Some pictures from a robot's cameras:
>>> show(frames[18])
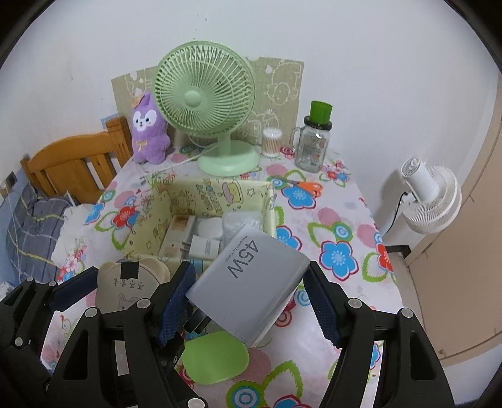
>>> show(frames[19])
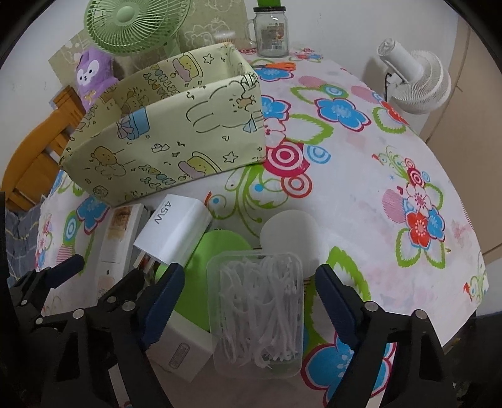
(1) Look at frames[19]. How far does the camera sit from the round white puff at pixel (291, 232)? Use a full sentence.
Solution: The camera depth at the round white puff at pixel (291, 232) is 14.2 cm.
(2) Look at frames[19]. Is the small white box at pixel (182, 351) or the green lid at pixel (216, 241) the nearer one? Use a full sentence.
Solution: Of the small white box at pixel (182, 351) and the green lid at pixel (216, 241), the lower depth value goes to the small white box.
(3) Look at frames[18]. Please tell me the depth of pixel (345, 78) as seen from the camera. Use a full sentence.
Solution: By my estimate, pixel (345, 78) is 40.6 cm from the camera.
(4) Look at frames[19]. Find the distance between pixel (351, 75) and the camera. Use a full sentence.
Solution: Measured from the camera, pixel (351, 75) is 28.3 cm away.
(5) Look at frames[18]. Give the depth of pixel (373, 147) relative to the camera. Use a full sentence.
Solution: Pixel (373, 147) lies at roughly 56.9 cm from the camera.
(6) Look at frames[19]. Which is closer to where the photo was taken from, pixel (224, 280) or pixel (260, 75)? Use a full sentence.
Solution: Looking at pixel (224, 280) and pixel (260, 75), what sits nearer the lens is pixel (224, 280).
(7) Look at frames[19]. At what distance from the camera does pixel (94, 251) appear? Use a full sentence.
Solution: By my estimate, pixel (94, 251) is 17.5 cm from the camera.
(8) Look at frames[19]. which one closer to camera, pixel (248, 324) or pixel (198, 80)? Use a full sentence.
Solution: In the depth comparison of pixel (248, 324) and pixel (198, 80), the closer one is pixel (248, 324).
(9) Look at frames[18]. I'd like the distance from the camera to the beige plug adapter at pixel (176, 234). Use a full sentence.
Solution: The range from the camera to the beige plug adapter at pixel (176, 234) is 31.8 cm.
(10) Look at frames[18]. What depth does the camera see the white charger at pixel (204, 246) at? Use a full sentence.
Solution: The distance between the lens and the white charger at pixel (204, 246) is 29.6 cm.
